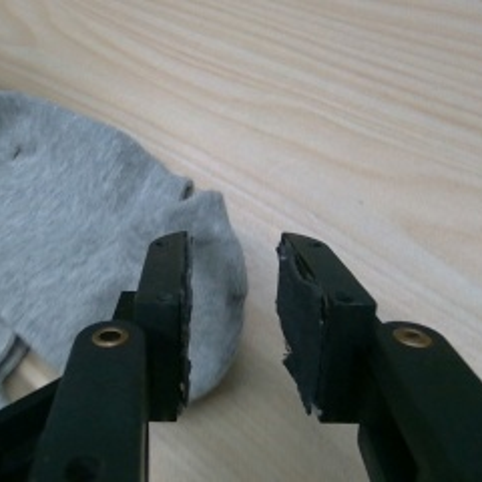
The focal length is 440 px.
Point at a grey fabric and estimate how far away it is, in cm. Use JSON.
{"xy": [45, 199], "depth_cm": 17.1}
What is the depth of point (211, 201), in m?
0.136
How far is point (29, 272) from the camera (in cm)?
15.5
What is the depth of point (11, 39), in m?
0.232
